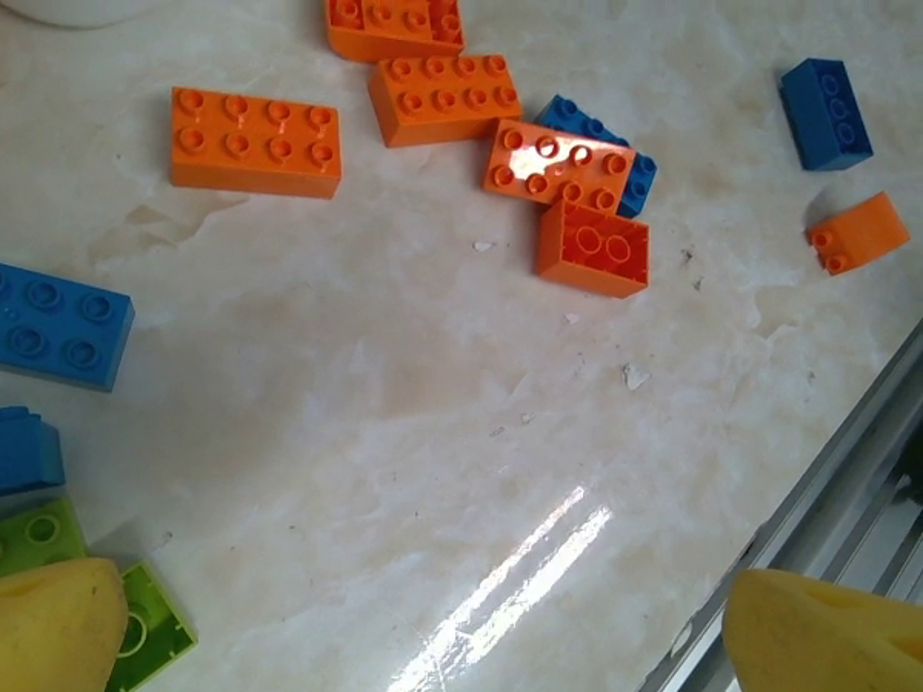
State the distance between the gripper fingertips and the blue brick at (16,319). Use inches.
Approx. 6.7 inches

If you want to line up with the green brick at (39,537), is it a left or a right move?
Left

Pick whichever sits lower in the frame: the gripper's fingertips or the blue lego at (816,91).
The gripper's fingertips

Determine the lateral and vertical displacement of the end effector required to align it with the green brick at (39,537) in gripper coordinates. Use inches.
4.8 inches left and 2.3 inches down

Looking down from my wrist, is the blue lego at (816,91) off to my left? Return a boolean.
False

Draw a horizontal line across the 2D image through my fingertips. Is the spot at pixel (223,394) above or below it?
Above

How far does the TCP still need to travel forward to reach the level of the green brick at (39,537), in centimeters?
Approx. 7.7 centimeters

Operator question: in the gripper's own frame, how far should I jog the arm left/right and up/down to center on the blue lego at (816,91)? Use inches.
9.1 inches right and 2.6 inches up

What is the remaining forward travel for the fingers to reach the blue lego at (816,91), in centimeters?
Approx. 32.3 centimeters

